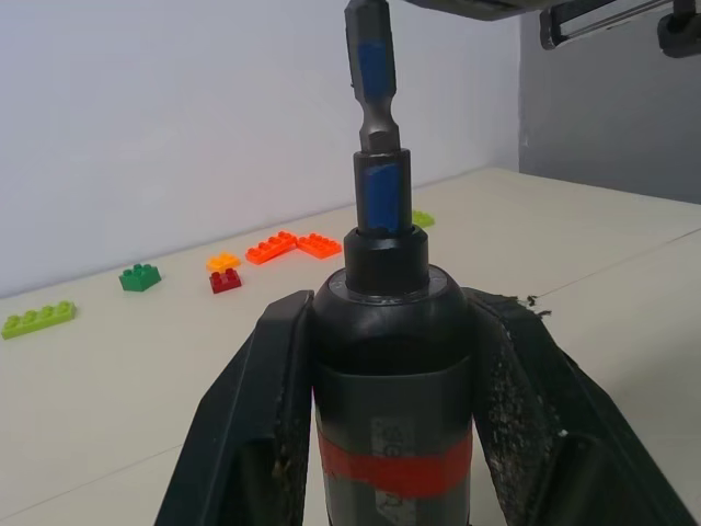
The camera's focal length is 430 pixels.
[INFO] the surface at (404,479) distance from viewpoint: 8 cm
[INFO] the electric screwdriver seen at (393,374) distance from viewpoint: 8 cm
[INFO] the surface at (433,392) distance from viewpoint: 8 cm
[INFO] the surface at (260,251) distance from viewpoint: 54 cm
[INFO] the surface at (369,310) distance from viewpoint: 8 cm
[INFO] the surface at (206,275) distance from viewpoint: 52 cm
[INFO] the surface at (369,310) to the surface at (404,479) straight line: 3 cm
